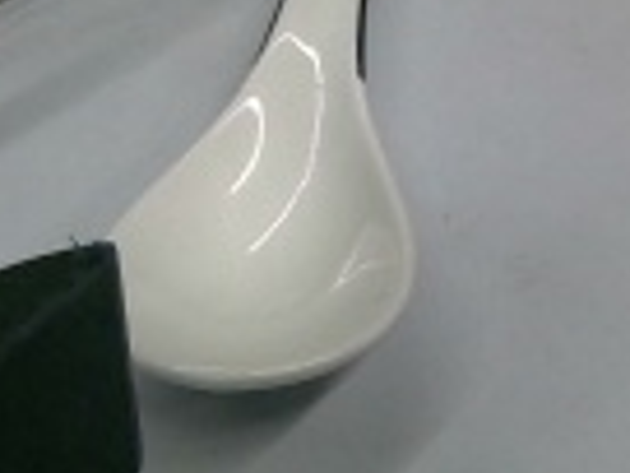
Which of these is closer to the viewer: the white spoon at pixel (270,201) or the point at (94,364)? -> The point at (94,364).
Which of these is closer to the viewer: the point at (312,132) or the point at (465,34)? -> The point at (312,132).
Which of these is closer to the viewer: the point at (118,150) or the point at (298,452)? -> The point at (298,452).
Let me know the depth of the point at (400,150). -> 17.7 cm.
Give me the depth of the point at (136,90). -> 18.9 cm.
